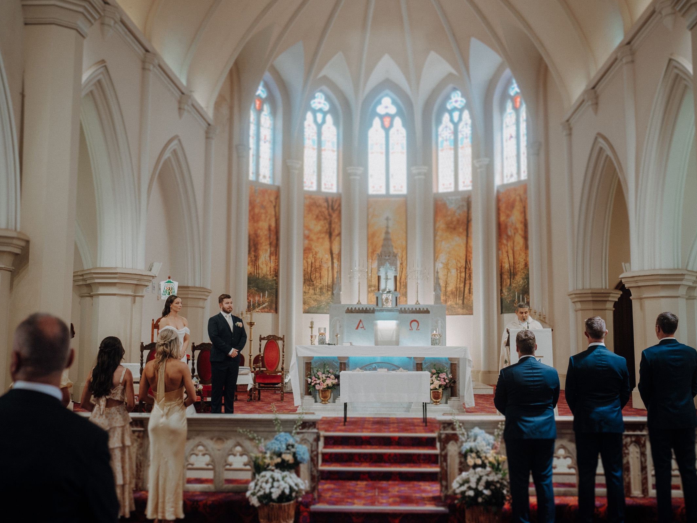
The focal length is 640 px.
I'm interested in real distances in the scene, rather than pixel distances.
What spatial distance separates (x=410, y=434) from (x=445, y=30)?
11.7 metres

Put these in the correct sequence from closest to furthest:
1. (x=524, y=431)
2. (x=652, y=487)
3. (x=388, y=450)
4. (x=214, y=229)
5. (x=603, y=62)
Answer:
(x=524, y=431) < (x=652, y=487) < (x=388, y=450) < (x=603, y=62) < (x=214, y=229)

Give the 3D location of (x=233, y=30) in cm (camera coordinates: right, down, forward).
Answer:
(-238, -480, 1325)

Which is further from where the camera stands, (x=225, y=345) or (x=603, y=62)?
(x=603, y=62)

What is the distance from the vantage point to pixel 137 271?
9.93 m

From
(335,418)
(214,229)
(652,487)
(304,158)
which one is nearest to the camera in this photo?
(652,487)

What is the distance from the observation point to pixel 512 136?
16.4m

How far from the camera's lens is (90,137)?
9778 mm

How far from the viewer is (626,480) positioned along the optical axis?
5312 mm

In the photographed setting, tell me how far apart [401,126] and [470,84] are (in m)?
2.53

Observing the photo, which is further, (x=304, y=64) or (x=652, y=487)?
(x=304, y=64)

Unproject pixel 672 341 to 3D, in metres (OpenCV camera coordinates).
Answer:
(2.36, 0.58, 4.68)

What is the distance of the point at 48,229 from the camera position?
23.3 ft

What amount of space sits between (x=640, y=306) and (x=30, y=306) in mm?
8663

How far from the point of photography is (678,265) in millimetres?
9830

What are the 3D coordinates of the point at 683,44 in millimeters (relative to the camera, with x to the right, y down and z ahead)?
(4416, -2858, 8436)

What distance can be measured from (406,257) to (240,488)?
12.5m

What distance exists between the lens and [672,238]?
9.87 meters

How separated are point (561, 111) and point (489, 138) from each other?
2.59 metres

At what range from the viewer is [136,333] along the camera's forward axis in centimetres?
1007

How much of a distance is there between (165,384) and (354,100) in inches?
556

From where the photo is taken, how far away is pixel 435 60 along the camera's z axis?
56.2 ft

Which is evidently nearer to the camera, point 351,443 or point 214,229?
point 351,443
